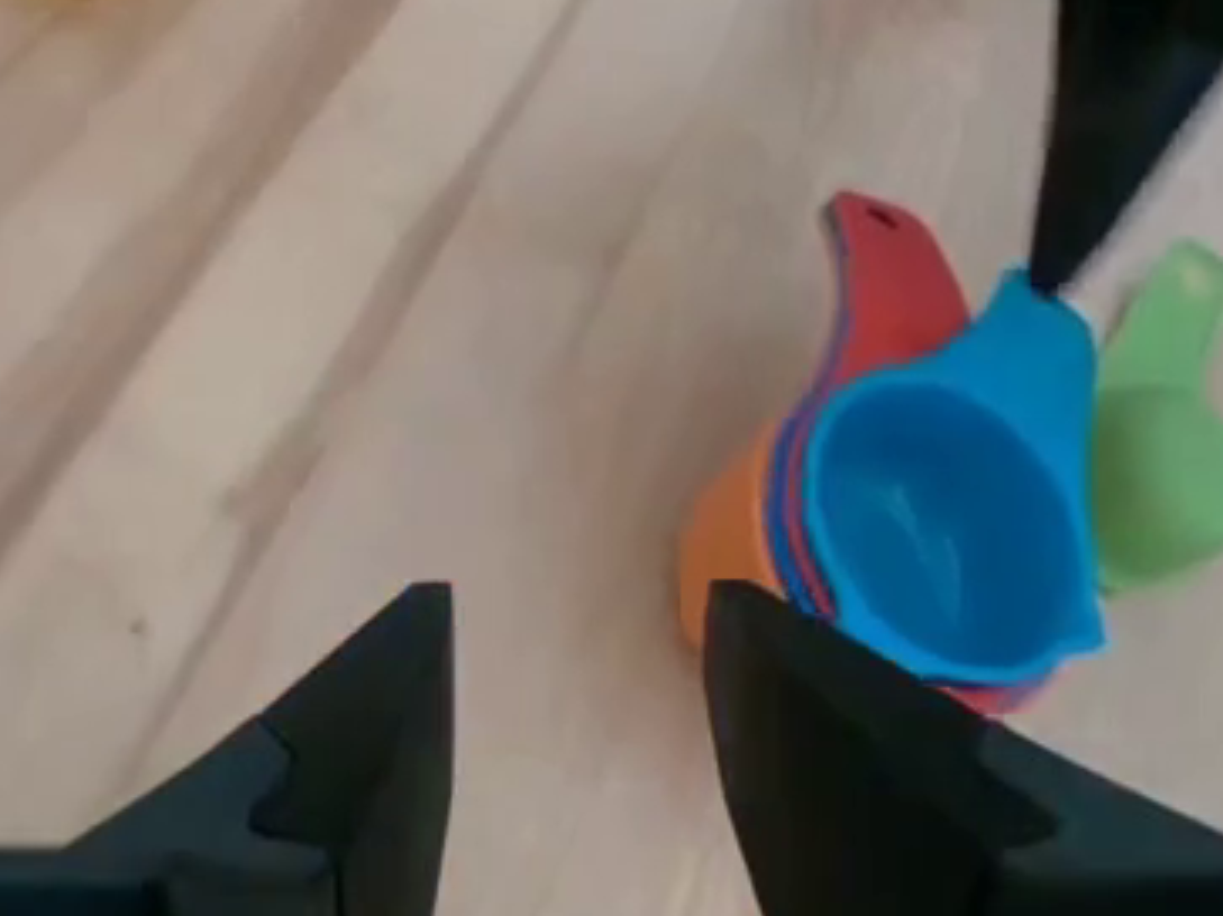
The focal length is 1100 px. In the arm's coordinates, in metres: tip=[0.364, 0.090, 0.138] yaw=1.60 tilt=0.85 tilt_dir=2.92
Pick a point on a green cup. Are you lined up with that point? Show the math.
Green cup: pixel (1174, 463)
Spot straight below the gripper: (339, 805)
Error right in the image ≈ 0.230 m
Error up in the image ≈ 0.097 m
Image right, in the arm's axes = (cos(yaw), sin(yaw)) = (cos(1.60), sin(1.60)) = (-0.029, 1.000)
Image up, in the arm's axes = (-sin(yaw), cos(yaw)) = (-1.000, -0.029)
Move = error right × image right + error up × image up = 0.230 × (-0.029, 1.000) + 0.097 × (-1.000, -0.029) = (-0.104, 0.227) m
New position = tip + move = (0.364, 0.090) + (-0.104, 0.227) = (0.260, 0.317) m
Distance to move = √((-0.104)² + 0.227²) = 0.250 m
Lined up (within 0.02 m)? 0.250 ≥ 0.02, so no
